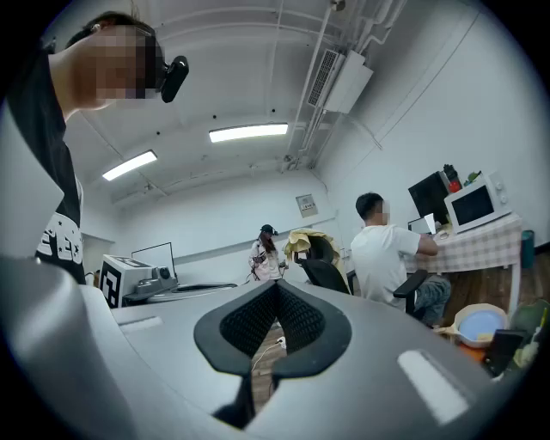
[request] How far is the surface at (247, 168) from where the picture was taken? Tell me briefly.
[reply] 3.07m.
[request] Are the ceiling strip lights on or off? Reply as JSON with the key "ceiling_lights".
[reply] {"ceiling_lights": "on"}
[request] Tell me the distance from the viewpoint to the surface at (234, 176). Answer in a sentence.
[reply] That's 3.18m.
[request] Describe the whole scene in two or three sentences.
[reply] A fisheye view from a gripper shows a white-walled room with strip lights on the ceiling and the gripper's dark, textured jaws in the foreground. A person wearing a head-mounted device leans in at the upper left, while another in a white T-shirt sits at a table with a checked cloth on the right. A third person stands in the background near the far wall.
[request] From where this photo was taken, how far away is the surface at (165, 174)? Answer in a sentence.
[reply] That's 2.43m.
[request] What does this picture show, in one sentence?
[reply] It shows a wide-angle gripper-camera view of a white room where several people are present, one of them seated at a table that has a microwave on it.
[request] How much deeper does the surface at (202, 243) sit in the image than the yellow garment at (306, 241)? Answer in a sentence.
[reply] The surface at (202, 243) is farther by 2.08m.
